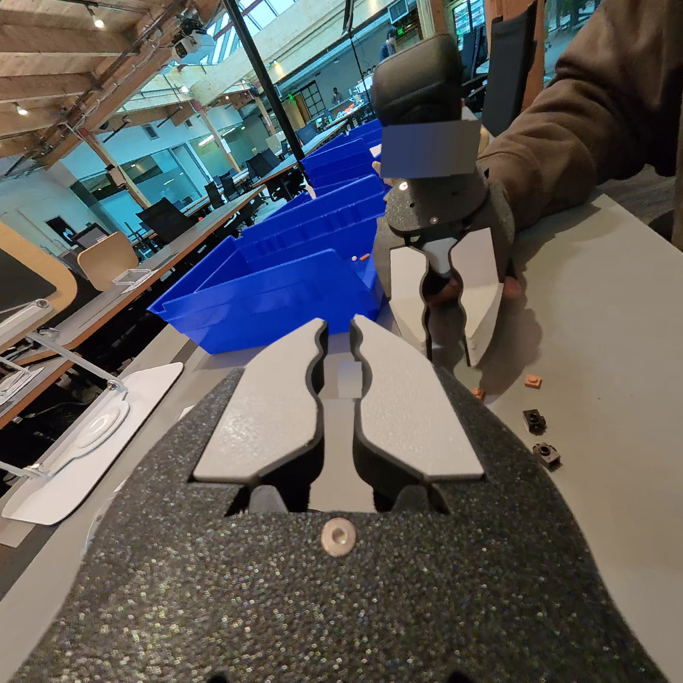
**Question:** camera to the small orange plate at column 534, row 381 distance pls
a) 0.29 meters b) 0.08 meters c) 0.12 meters d) 0.19 meters
**Answer:** d)

**Question:** Tell me how far into the scene the spot at pixel column 87, row 2 sits, measured from the camera.
a) 1.86 meters b) 3.49 meters
**Answer:** b)

**Question:** the depth at the spot at pixel column 146, row 302?
a) 1.11 meters b) 1.81 meters
**Answer:** b)

**Question:** Would you say the spot at pixel column 59, row 364 or the spot at pixel column 531, row 544 is farther from the camera?
a) the spot at pixel column 59, row 364 b) the spot at pixel column 531, row 544
**Answer:** a)

**Question:** Camera-to-spot at pixel column 22, row 508 range?
a) 0.20 meters b) 0.34 meters c) 0.12 meters d) 0.07 meters
**Answer:** b)

**Question:** What's the depth to the spot at pixel column 478, row 84?
a) 1.19 meters b) 1.81 meters
**Answer:** b)

